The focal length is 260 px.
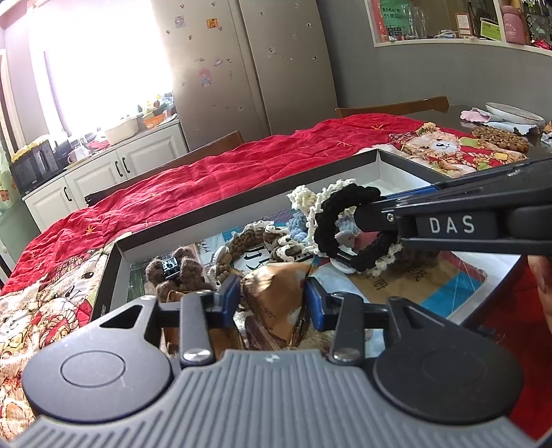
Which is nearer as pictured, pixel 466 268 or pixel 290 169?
pixel 466 268

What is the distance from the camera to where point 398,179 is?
10.41 inches

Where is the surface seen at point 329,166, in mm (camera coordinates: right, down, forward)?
(61, -58, 274)

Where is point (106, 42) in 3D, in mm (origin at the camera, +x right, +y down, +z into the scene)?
(-1321, -1400, 1337)

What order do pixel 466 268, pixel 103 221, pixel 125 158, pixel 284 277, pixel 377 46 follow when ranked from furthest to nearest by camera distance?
pixel 125 158 > pixel 377 46 > pixel 103 221 > pixel 466 268 > pixel 284 277

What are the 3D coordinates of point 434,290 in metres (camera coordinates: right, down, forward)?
(0.109, 0.048, 0.144)

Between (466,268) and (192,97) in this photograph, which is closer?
(466,268)

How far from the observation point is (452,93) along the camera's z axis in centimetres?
74.2

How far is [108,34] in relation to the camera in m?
1.308

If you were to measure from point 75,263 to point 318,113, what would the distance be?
140.7 cm

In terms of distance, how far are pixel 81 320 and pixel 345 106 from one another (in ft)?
5.313

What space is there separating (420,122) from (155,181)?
547 millimetres

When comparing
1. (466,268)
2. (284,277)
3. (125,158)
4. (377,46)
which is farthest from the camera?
(125,158)

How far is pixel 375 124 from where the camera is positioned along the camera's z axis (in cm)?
50.3

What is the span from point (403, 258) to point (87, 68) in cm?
234.7

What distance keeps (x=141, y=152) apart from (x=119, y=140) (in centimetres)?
20.6

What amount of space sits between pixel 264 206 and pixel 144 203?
23.1cm

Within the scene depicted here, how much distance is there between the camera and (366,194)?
0.527ft

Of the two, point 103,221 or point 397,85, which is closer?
point 103,221

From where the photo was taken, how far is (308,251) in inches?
7.59

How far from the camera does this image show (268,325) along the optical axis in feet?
0.400

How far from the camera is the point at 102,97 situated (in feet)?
5.070

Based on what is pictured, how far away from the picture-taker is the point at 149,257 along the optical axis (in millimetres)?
238
